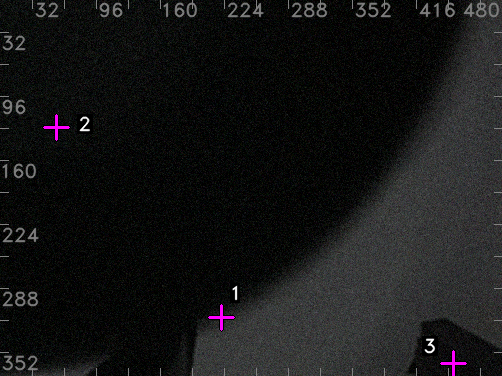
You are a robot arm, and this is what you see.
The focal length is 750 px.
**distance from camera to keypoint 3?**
Close to 8.9cm.

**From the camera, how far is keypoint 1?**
Somewhere near 16.4cm.

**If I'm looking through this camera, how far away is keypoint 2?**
That's 16.3cm.

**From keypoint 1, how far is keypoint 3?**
That's roughly 8.1cm.

